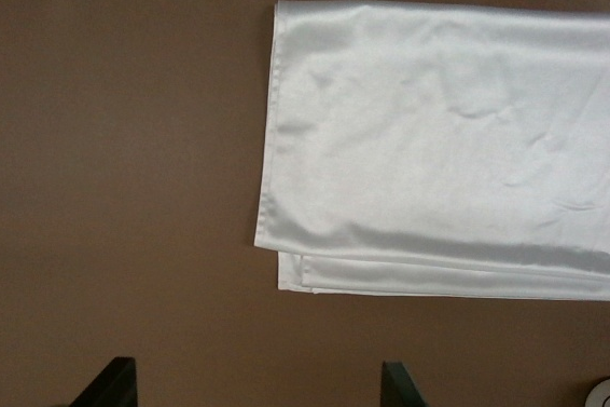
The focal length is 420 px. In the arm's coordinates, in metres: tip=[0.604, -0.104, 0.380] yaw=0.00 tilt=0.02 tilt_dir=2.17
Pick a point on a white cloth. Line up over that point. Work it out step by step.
White cloth: pixel (446, 153)
Spot straight below the gripper: (280, 250)
Offset right in the image ≈ 0.212 m
Offset up in the image ≈ 0.118 m
Image right, in the arm's axes = (cos(yaw), sin(yaw)) = (cos(0.00), sin(0.00)) = (1.000, 0.000)
Image up, in the arm's axes = (-sin(yaw), cos(yaw)) = (0.000, 1.000)
Move = offset right × image right + offset up × image up = 0.212 × (1.000, 0.000) + 0.118 × (0.000, 1.000) = (0.212, 0.118) m
Goal = tip + move = (0.604, -0.104) + (0.212, 0.118) = (0.816, 0.014) m
Length of the move = √(0.212² + 0.118²) = 0.243 m
Already lined up (within 0.02 m)? 0.243 ≥ 0.02, so no
